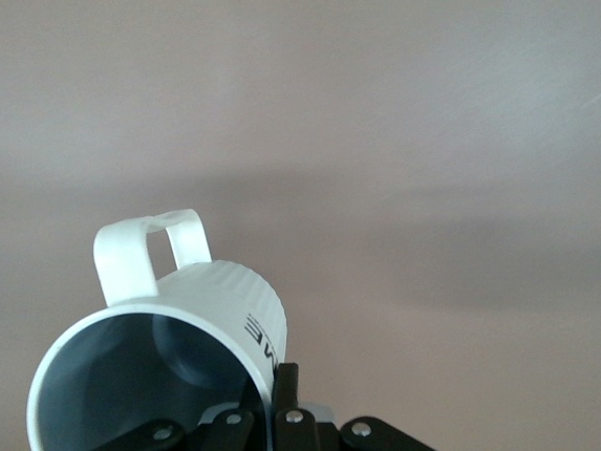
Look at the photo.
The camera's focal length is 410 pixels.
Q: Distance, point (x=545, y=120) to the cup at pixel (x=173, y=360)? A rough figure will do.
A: 34 cm
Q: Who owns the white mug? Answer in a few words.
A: Can't tell from the photo.
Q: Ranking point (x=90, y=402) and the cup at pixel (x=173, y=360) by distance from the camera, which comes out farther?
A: the cup at pixel (x=173, y=360)
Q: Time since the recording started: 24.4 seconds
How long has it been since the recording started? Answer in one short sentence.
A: It has been 24.4 seconds since the recording started.
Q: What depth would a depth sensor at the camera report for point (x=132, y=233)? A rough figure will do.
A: 14 cm
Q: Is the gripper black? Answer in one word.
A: Yes
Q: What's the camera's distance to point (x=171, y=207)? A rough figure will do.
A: 41 cm
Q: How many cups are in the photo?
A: There is one cup.
